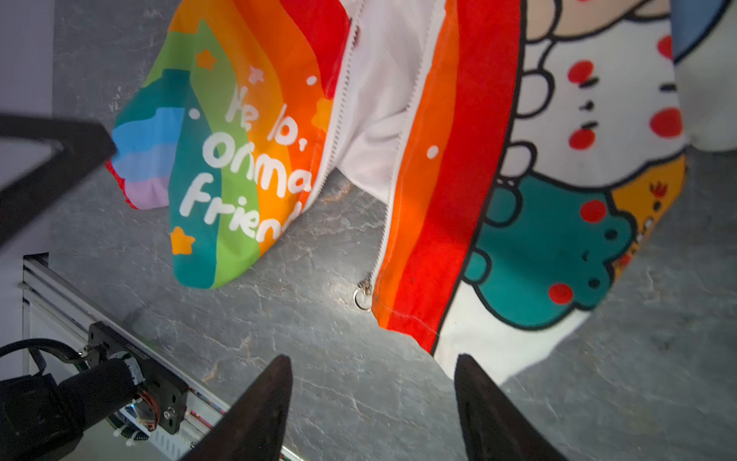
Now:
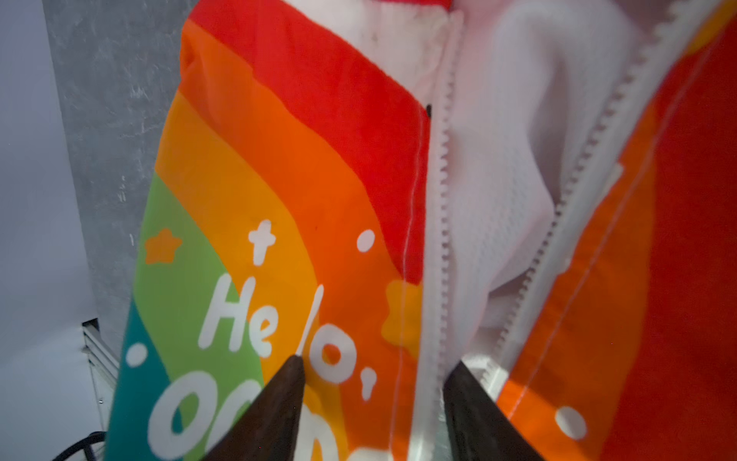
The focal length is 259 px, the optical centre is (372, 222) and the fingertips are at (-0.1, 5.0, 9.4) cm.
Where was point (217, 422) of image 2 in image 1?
[235, 157]
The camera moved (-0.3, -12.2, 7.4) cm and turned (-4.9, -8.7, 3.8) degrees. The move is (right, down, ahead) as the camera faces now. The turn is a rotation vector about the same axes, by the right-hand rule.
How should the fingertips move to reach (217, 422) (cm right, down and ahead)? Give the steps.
Same point in image 1: (235, 157)
Lens distortion: small
With the camera's turn undone = (235, 157) rotated by (4.9, 8.7, -3.8) degrees = (275, 146)
Disparity in y = 146 − 422 = -276 px
Pixels from centre = 146 − 222 = -76 px
Depth = (focal length × move down − pixels from centre × move ahead) / disparity = (259 × (-12.2) − (-76) × 7.4) / (-276) = (-3159.8 − (-562.4)) / (-276) = -2597.4 / (-276) = 9.4 cm
Right of the camera ≈ -5.7 cm
Down from the camera ≈ 6.8 cm
From the fingertips = (right, down, depth) − fingertips = (-5.7, 6.8, 9.4) − (-0.1, 5.0, 9.4) = (-5.6, 1.8, 0.0) cm
Would the fingertips close on that exact spot? no
